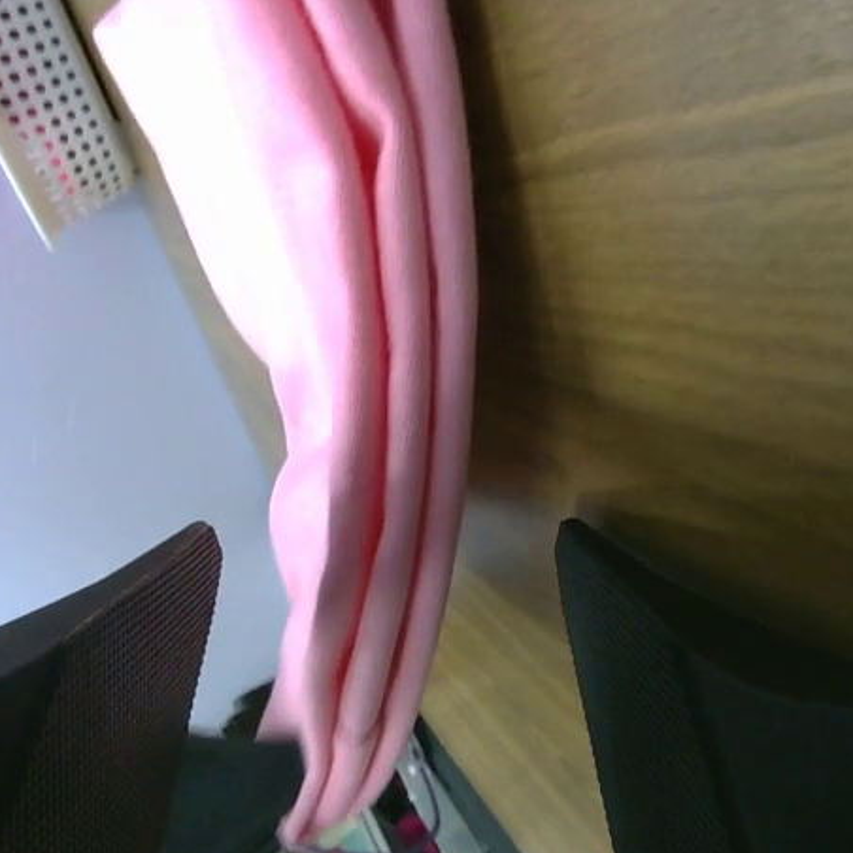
<question>How far left or right of the fingertips is the pink cloth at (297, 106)?</question>
<answer>0.011m left</answer>
<question>Tell me whether the jaws would still fall short of the pink cloth once pushed 0.011m along their axis. (yes/no)</question>
<answer>Yes</answer>
